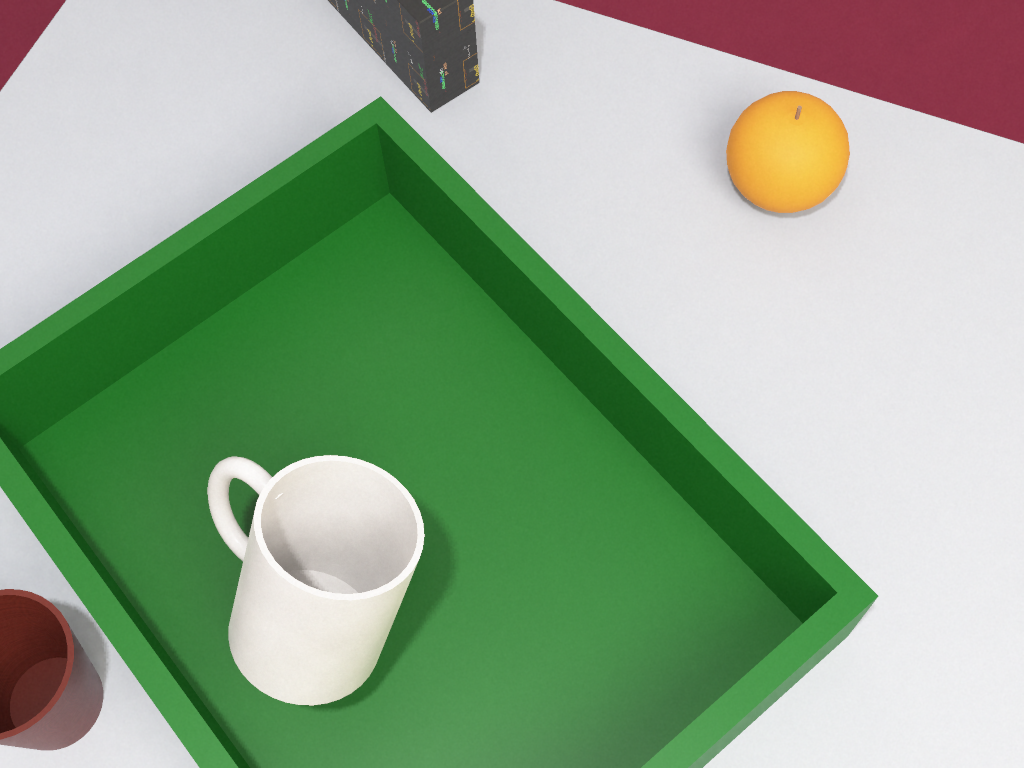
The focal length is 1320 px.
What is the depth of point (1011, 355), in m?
0.781
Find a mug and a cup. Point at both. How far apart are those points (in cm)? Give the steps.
Mug: pixel (324, 549), depth ≈ 65.6 cm
Cup: pixel (41, 676), depth ≈ 70.8 cm
Offset across the image ≈ 17.5 cm
Depth offset = 70.8 − 65.6 = 5.2 cm
Distance = √(offset across the image² + depth offset²) = √(17.5² + 5.2²) = 18.3 cm
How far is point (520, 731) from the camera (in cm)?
68.9
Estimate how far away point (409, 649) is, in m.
0.710
